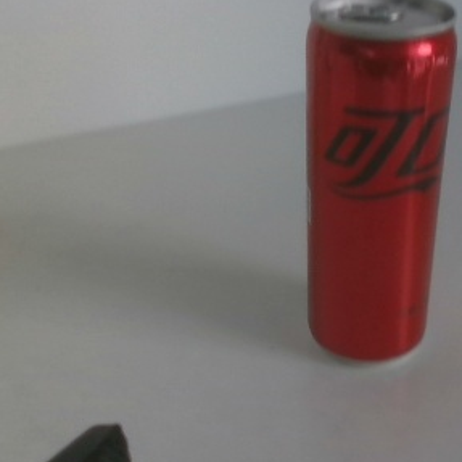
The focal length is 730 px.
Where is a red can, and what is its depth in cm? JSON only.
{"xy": [382, 34], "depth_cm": 24.4}
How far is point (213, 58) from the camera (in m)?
0.561
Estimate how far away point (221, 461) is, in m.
0.286
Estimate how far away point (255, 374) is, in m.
0.330
